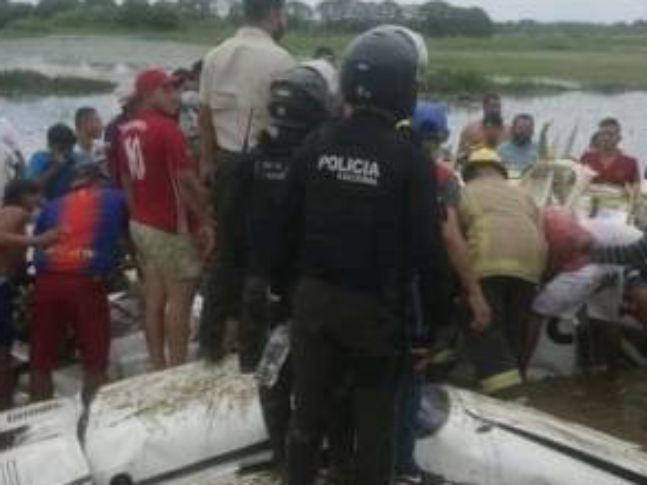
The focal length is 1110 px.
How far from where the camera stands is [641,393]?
26.5ft

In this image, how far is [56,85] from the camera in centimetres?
4529

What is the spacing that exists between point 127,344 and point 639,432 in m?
3.89

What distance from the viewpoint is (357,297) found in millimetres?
3884

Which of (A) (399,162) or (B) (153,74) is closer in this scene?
(A) (399,162)

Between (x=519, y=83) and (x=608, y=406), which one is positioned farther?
(x=519, y=83)

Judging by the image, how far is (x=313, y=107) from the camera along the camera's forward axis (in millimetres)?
4799

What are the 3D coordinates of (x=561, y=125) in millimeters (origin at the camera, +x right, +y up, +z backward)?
(7160, 3522, -33190)

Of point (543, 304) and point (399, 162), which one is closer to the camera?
point (399, 162)

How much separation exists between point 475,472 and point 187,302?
8.00ft

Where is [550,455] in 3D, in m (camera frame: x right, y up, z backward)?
(1.22, -1.14, -5.90)

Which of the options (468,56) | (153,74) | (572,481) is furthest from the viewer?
(468,56)

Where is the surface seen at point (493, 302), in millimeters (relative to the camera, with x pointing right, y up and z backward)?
(1127, -397, -7330)

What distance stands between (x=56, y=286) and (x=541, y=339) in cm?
368

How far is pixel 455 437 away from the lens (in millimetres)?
5625

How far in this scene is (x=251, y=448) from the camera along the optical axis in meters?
5.63

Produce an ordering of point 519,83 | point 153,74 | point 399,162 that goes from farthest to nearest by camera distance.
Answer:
point 519,83, point 153,74, point 399,162

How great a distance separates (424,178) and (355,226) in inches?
11.3

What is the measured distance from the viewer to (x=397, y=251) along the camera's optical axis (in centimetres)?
385

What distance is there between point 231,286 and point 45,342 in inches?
78.9

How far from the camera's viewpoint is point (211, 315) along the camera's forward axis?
6072 millimetres

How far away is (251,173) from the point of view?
503 cm

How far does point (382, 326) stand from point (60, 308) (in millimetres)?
3662
